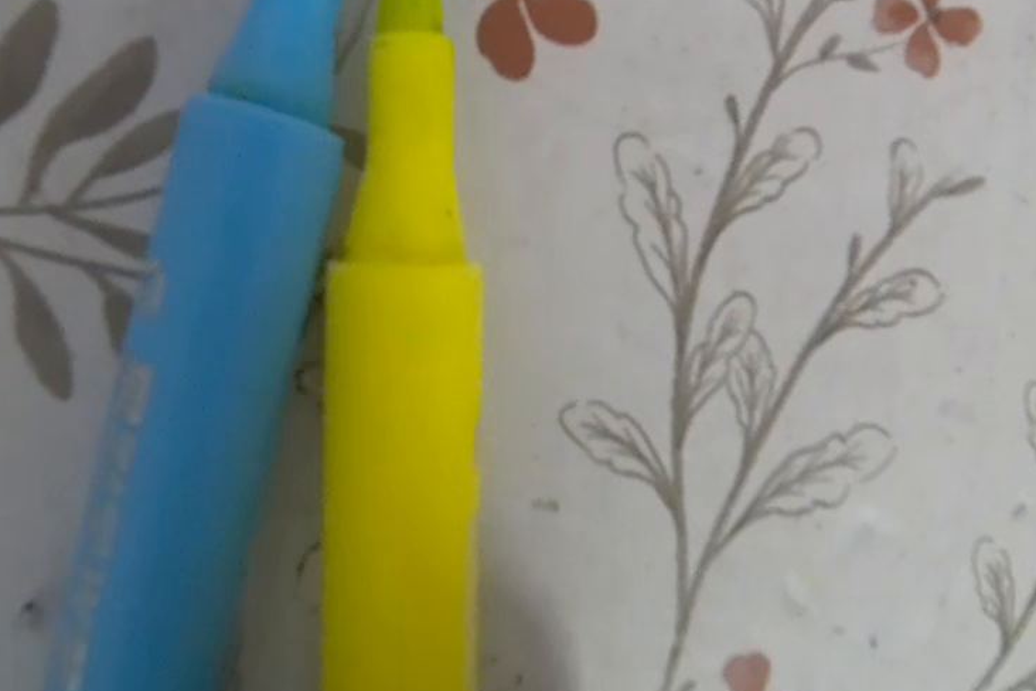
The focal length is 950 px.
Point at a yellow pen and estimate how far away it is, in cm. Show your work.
Position in the image: (405, 290)
Edge pixels: (324, 539), (472, 542)
Size in the image = √((472 − 324)² + (542 − 539)²) = 148 px
Real size ≈ 1.3 cm
Distance from the camera = focal length × real size ÷ size in the image = 950 × 1.3 ÷ 148 = 8.3 cm
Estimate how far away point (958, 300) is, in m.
0.108
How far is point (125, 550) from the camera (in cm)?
8.2
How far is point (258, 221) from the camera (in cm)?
8.2
